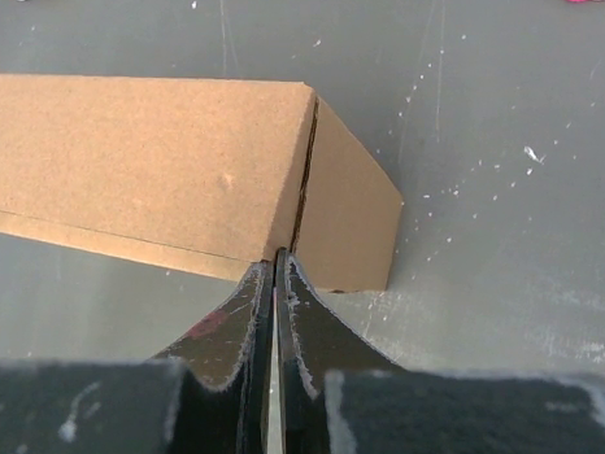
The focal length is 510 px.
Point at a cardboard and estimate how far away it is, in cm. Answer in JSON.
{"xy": [195, 177], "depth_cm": 16.0}
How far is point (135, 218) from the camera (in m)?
0.16
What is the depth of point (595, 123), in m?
0.29
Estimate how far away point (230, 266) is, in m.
0.15
